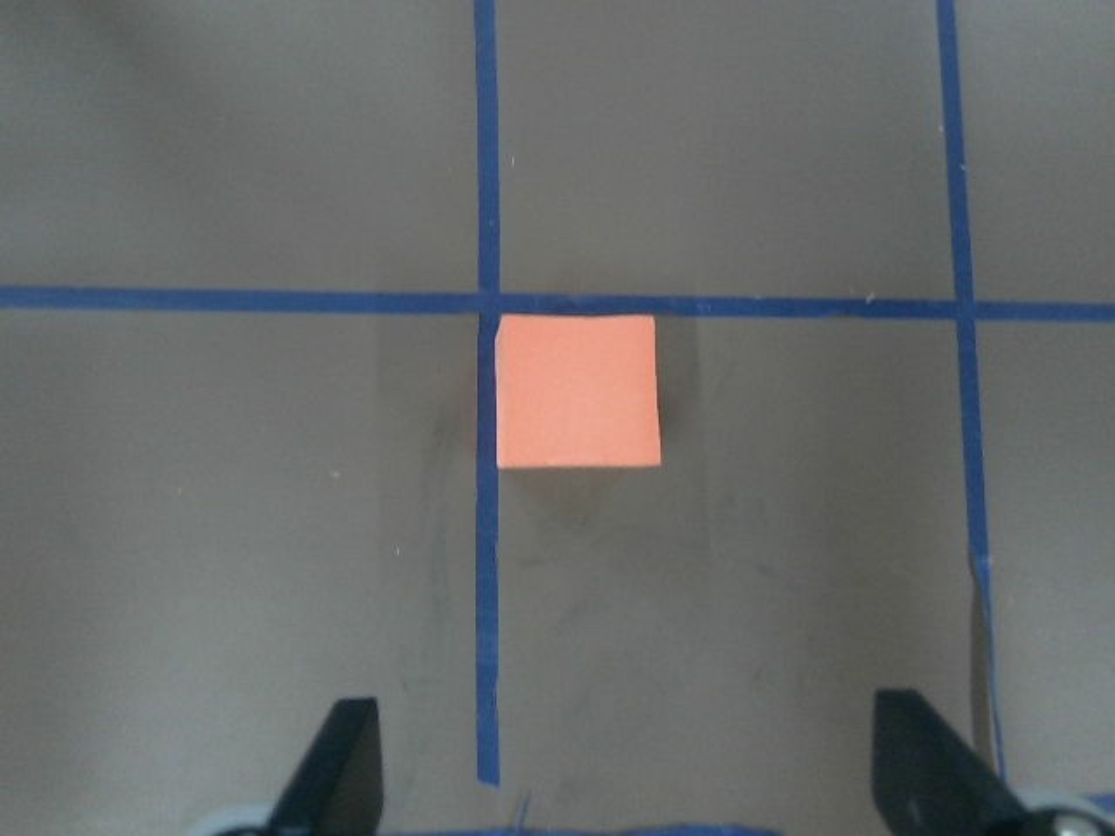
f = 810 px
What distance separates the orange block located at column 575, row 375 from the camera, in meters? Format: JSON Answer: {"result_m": 0.33}
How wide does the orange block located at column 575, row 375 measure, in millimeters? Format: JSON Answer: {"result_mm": 64}
